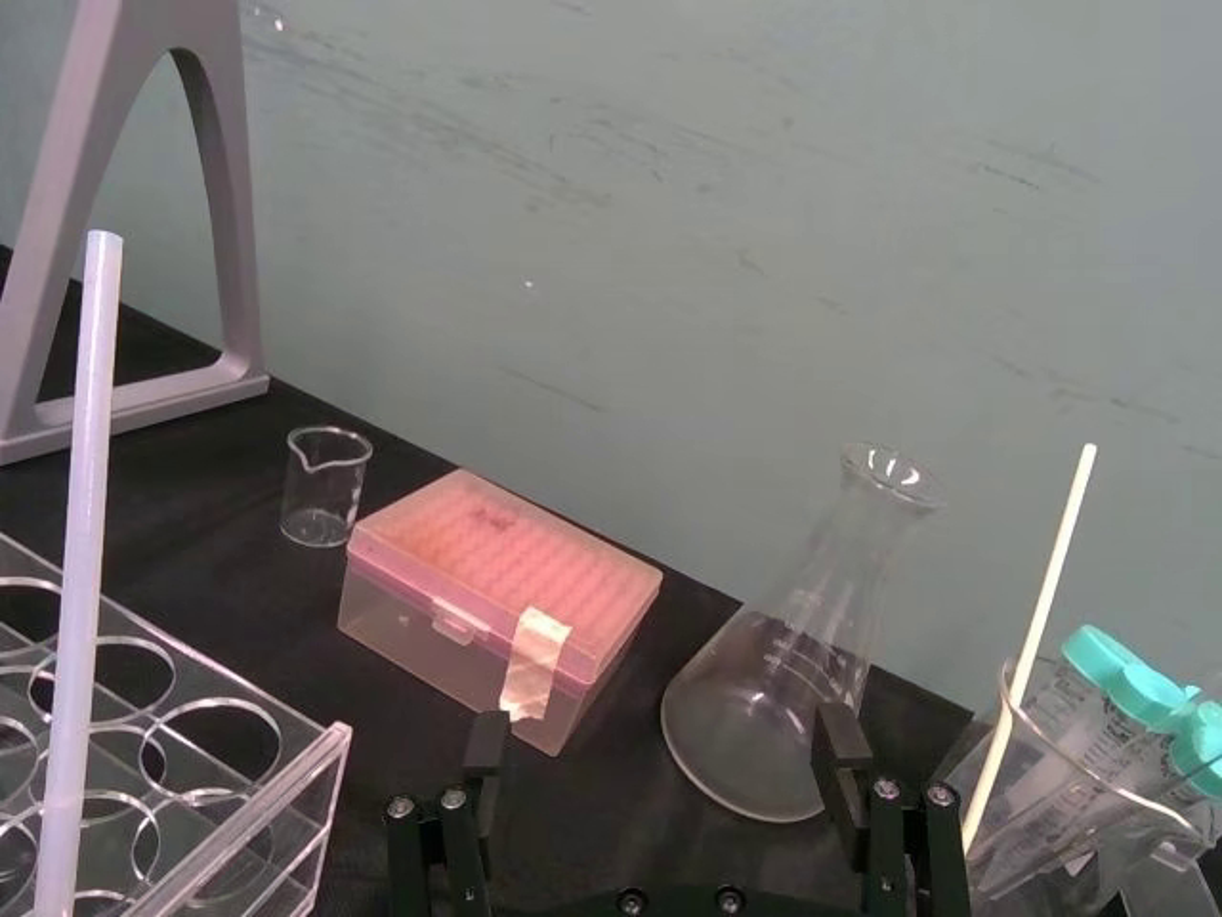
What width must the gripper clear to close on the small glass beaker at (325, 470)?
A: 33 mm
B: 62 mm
A: 33 mm
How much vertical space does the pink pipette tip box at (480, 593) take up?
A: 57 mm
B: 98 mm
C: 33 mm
A: 57 mm
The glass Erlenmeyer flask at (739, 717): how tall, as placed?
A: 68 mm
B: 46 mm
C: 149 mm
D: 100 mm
C: 149 mm
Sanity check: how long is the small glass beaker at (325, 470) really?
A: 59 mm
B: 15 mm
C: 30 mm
A: 59 mm
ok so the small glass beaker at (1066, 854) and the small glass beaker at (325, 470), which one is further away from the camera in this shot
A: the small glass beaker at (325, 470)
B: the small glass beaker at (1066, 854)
A: the small glass beaker at (325, 470)
